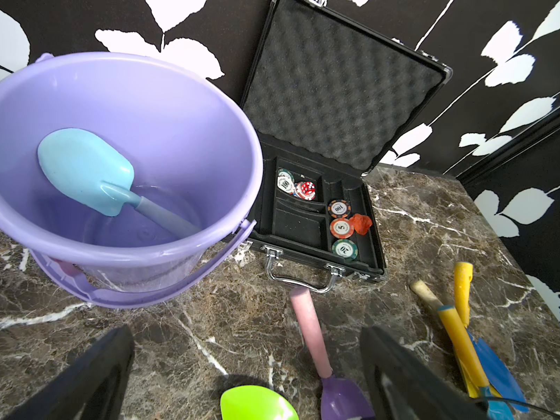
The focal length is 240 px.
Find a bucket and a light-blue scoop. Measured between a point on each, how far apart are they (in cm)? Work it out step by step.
Bucket: at (156, 111), depth ≈ 27.6 cm
Light-blue scoop: at (84, 167), depth ≈ 23.1 cm
Offset in the image plane ≈ 8.7 cm
Depth offset = 27.6 − 23.1 = 4.5 cm
Straight-line distance = √(offset in the image plane² + depth offset²) = √(8.7² + 4.5²) = 9.8 cm
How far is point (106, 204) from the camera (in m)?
0.244
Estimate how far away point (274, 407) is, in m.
0.262
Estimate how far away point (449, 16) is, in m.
0.387
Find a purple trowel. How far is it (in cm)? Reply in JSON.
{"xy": [345, 404], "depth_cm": 28.3}
